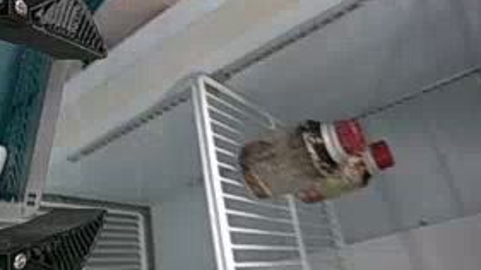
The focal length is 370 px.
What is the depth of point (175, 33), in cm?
36.9
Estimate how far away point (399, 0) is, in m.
0.373
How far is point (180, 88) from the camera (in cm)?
44.9
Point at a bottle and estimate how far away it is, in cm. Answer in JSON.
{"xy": [314, 163], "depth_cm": 36.4}
